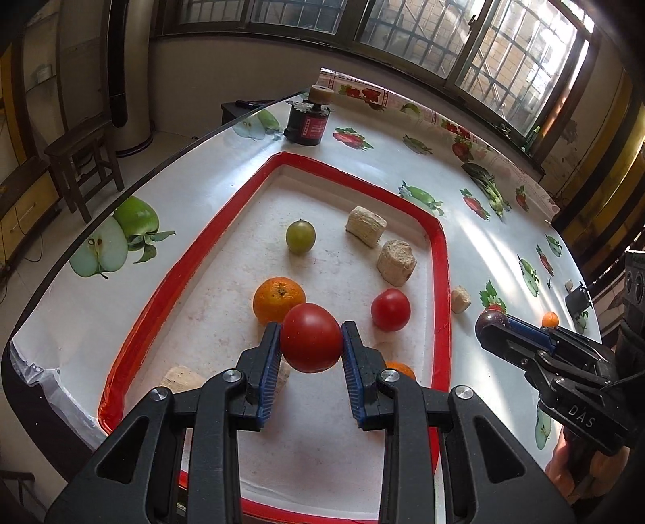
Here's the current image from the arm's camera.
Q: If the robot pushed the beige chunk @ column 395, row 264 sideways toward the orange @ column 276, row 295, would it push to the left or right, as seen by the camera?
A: left
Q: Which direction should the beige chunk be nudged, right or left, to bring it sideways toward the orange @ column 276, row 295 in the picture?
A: left
